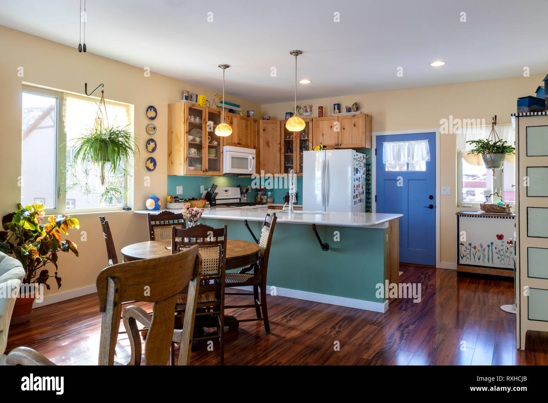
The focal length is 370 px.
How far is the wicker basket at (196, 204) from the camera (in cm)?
515.6
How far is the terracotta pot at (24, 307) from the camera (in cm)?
322.5
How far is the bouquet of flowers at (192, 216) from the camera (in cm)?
302.3
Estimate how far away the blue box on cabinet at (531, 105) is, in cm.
284.0
